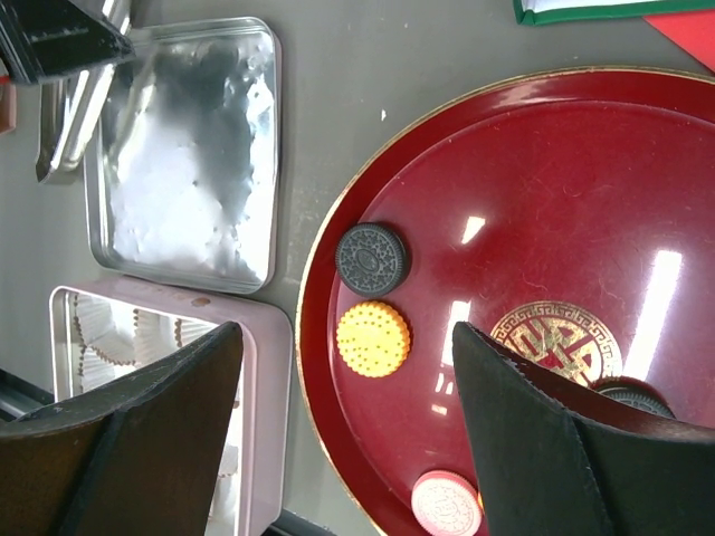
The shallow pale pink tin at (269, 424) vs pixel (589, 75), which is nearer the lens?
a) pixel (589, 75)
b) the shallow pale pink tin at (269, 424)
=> a) pixel (589, 75)
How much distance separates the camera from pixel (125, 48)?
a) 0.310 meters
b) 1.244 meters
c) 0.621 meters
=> a) 0.310 meters
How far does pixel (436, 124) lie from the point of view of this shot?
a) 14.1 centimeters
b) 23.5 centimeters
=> b) 23.5 centimeters
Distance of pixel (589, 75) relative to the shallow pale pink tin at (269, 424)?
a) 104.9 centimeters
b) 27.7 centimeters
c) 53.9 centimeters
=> b) 27.7 centimeters
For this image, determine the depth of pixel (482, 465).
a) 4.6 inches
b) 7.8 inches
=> a) 4.6 inches
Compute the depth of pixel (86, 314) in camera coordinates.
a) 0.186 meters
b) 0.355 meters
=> b) 0.355 meters
